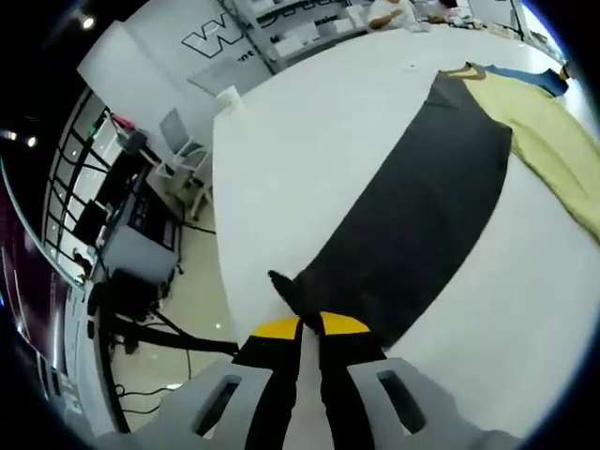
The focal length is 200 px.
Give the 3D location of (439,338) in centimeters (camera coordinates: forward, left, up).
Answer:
(9.2, -8.9, -7.6)

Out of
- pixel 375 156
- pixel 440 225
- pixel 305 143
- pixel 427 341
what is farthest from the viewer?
pixel 305 143

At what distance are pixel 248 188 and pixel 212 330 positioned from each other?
1261mm

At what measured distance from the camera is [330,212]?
0.610ft

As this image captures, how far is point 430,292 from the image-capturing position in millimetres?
111

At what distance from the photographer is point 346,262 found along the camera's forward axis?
151 millimetres

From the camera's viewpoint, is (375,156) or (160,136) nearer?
(375,156)

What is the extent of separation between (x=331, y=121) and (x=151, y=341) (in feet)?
1.70

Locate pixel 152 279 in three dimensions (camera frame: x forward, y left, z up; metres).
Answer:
(1.513, 1.519, -0.558)

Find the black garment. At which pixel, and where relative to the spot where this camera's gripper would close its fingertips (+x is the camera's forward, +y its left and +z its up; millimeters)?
(422, 216), offset (15, -97, 57)

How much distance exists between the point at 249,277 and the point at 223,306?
47.14 inches

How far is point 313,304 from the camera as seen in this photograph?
0.475 ft

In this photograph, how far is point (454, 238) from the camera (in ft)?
0.39

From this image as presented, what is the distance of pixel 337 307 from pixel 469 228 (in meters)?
0.12

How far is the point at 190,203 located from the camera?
2.08 m

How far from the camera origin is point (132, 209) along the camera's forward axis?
1251mm

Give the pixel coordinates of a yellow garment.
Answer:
[548, 131]

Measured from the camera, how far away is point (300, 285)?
0.16 meters

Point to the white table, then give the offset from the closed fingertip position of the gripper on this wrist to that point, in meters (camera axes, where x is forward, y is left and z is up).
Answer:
(308, 141), offset (0.140, -0.010, 0.167)

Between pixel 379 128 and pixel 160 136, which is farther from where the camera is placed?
pixel 160 136
